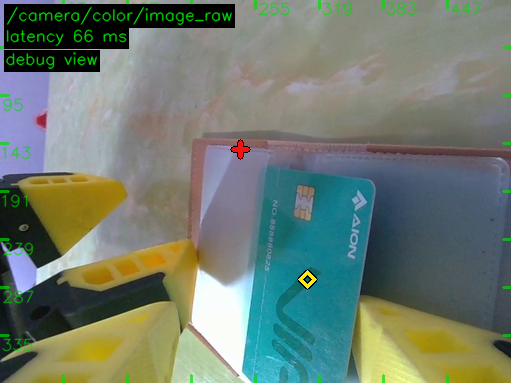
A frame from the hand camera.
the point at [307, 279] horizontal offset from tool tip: right by 0.014 meters
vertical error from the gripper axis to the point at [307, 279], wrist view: up by 0.008 meters
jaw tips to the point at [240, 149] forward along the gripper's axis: 0.071 meters
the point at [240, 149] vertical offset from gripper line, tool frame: up by 0.029 meters
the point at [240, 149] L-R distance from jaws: left by 0.010 meters
